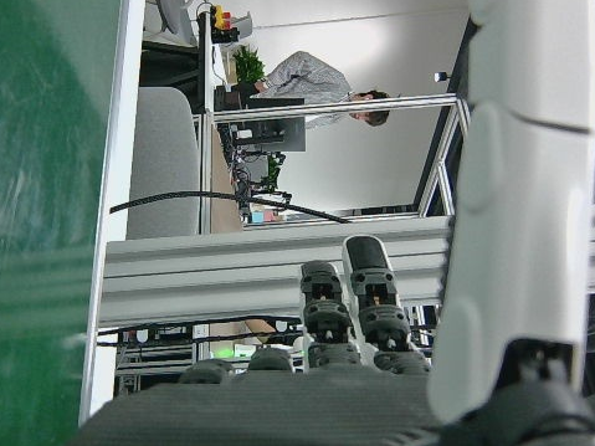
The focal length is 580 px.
Which object lies further away from the lens, pixel (x=555, y=59) or pixel (x=216, y=393)?

Pixel (x=216, y=393)

Where along the depth axis is pixel (x=565, y=391), counting from the camera?

6.2cm

Between pixel (x=491, y=129) and pixel (x=565, y=391), what's the distance?

3.0cm

What is the depth value of pixel (x=491, y=129)?

6.8cm

Which one is farther, camera-wise: pixel (x=116, y=309) or pixel (x=232, y=401)?

Pixel (x=116, y=309)

Check whether the distance from the camera to pixel (x=471, y=420) is below 3cm. Yes or no?

No

Estimate, in the real 3D scene, the distance from pixel (x=555, y=59) to pixel (x=216, y=393).

6.7cm

